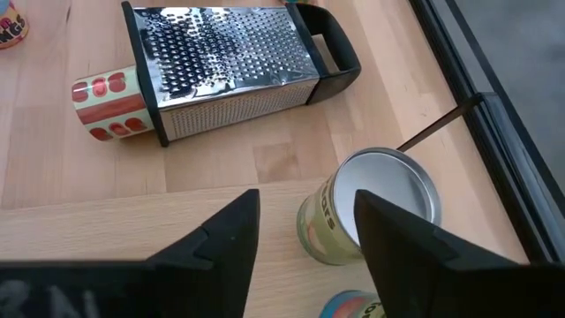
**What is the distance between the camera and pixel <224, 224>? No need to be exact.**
about 3 in

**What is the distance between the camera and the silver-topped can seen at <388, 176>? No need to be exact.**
about 7 in

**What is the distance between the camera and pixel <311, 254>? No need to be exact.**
about 9 in

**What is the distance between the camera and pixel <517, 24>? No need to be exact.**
about 73 in

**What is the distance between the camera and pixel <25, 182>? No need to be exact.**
about 11 in

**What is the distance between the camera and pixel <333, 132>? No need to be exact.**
about 14 in

